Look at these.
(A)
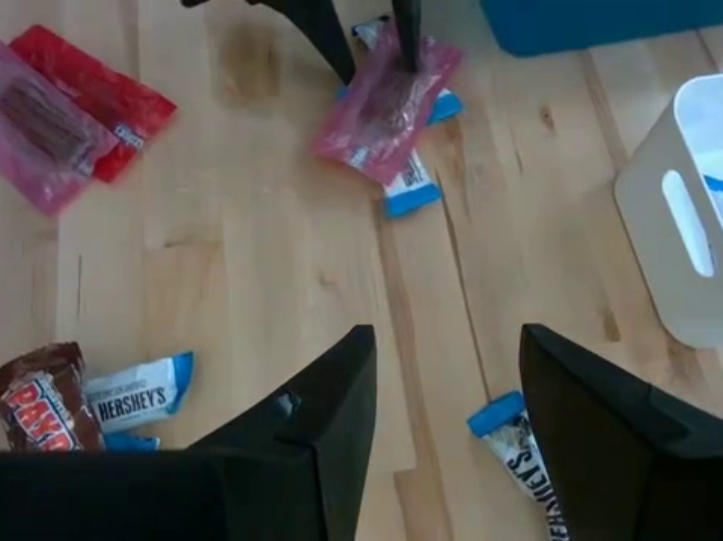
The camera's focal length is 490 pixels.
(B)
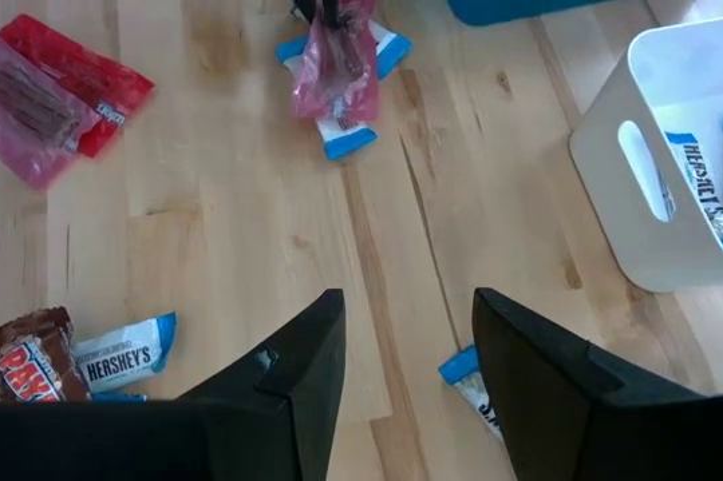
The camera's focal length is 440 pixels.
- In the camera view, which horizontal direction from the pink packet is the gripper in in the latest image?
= right
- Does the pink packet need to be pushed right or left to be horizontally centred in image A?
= right
